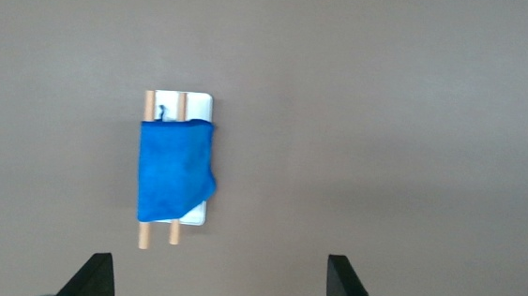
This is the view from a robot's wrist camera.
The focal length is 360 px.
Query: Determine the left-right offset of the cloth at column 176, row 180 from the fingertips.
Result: 9.1 centimeters to the left
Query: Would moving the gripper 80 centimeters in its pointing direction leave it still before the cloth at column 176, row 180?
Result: nope
